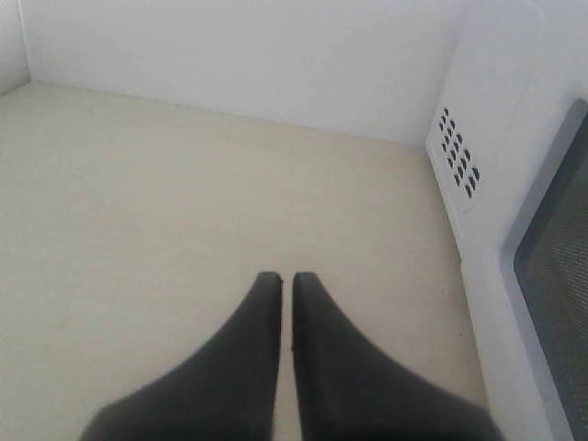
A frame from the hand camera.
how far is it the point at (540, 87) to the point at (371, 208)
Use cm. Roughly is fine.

Approx. 24 cm.

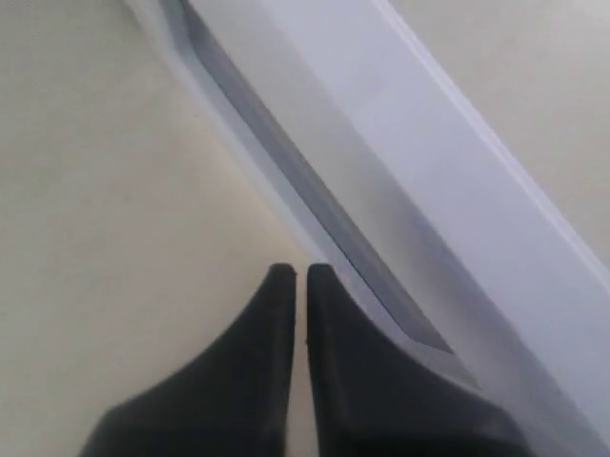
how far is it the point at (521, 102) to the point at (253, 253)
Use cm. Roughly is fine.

Approx. 27 cm.

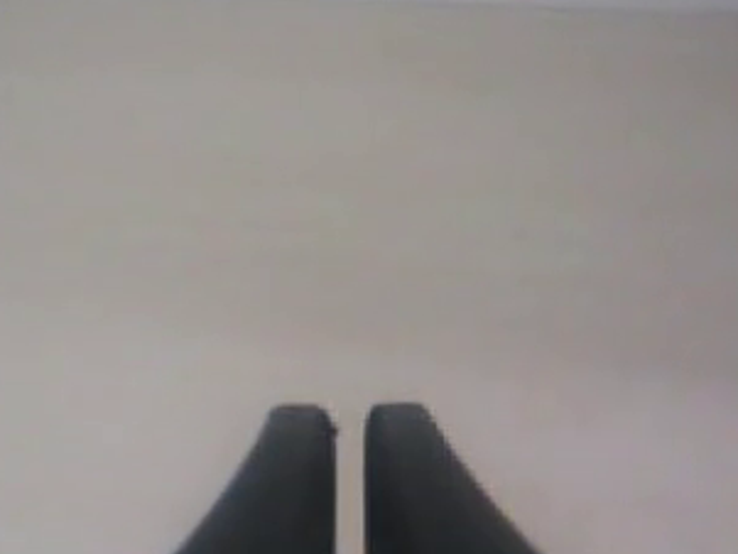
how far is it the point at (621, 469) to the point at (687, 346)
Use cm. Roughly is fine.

Approx. 7 cm.

